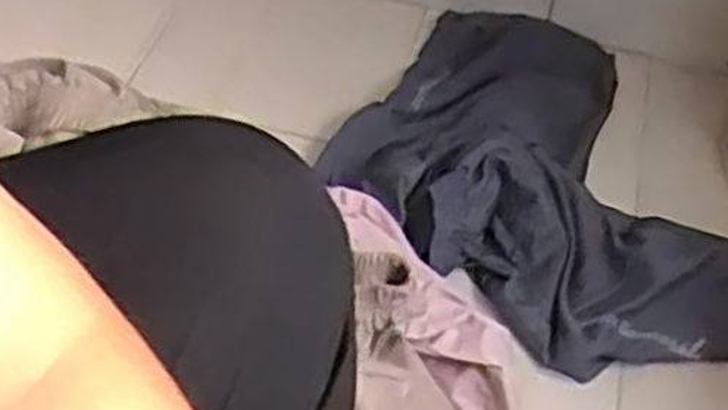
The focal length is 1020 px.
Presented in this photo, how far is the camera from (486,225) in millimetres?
1025

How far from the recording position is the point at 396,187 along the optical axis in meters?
1.04

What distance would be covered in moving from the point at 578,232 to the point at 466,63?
0.31 metres

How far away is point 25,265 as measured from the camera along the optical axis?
0.33 metres

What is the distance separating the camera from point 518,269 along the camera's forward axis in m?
1.03

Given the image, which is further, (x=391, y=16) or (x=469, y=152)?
(x=391, y=16)

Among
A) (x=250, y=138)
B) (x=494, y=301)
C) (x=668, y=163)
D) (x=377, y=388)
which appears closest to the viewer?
(x=250, y=138)

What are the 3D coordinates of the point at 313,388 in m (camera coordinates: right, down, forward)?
(-0.020, 0.076, 0.423)

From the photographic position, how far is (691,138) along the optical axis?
4.406 feet

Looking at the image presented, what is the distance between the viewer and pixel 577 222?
1072 millimetres

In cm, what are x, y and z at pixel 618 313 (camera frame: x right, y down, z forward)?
(24.7, 10.6, 98.6)

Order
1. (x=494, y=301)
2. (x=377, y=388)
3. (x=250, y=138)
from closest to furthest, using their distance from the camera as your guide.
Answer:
(x=250, y=138), (x=377, y=388), (x=494, y=301)

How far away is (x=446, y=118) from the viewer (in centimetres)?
119.2

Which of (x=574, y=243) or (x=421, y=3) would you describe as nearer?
(x=574, y=243)

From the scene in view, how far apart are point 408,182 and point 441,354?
0.23m

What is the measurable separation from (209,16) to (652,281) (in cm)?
65.5

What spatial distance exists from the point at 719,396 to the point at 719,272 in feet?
0.43

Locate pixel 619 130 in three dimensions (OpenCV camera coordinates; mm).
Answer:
(331, -97, 1313)

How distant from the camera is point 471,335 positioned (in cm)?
86.2

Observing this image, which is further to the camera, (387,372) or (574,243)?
(574,243)

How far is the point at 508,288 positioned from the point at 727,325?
0.22 metres

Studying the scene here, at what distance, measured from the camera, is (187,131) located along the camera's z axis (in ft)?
1.43

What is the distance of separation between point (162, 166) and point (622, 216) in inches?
30.60
